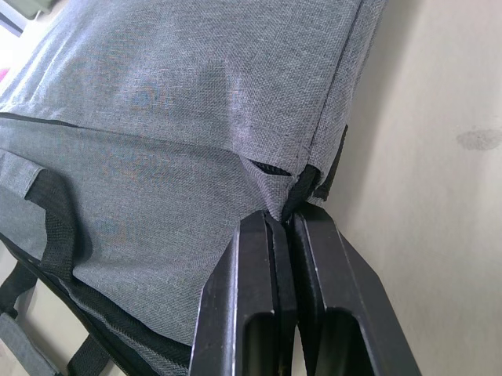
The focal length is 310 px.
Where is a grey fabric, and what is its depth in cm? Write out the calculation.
Location: (21, 218)
Opposite edges: (23, 159), (23, 248)
Size in the image = 248 - 159 = 89 px
Physical size: about 5.6 cm
Distance from the camera = focal length * physical size / size in the image = 310 * 5.6 / 89 = 19.5 cm
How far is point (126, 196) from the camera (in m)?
0.136
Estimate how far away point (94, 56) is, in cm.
17.0
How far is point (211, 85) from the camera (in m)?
0.113
